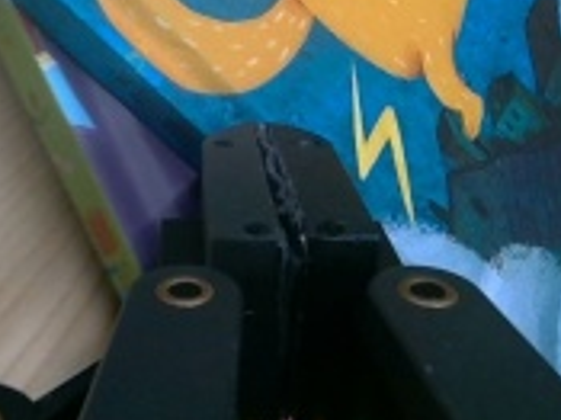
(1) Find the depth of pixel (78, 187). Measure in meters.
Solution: It's about 0.103 meters away.
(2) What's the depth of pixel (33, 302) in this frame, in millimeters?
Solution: 111 millimeters from the camera.
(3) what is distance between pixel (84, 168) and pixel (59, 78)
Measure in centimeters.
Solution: Somewhere around 1.3 centimeters.
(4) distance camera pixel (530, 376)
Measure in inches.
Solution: Looks like 2.5 inches.
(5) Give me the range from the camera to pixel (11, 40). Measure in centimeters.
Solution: It's roughly 9.7 centimeters from the lens.
